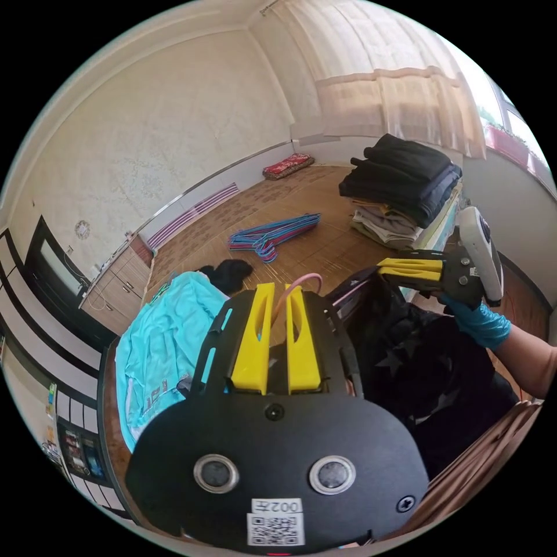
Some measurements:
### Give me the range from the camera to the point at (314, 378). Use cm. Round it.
6

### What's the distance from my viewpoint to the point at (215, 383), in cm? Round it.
6

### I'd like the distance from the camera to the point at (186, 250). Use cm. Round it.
127

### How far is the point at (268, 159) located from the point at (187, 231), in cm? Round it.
148

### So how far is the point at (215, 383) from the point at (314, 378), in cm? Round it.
4

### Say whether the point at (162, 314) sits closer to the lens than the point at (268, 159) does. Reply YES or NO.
YES

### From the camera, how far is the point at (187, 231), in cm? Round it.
171

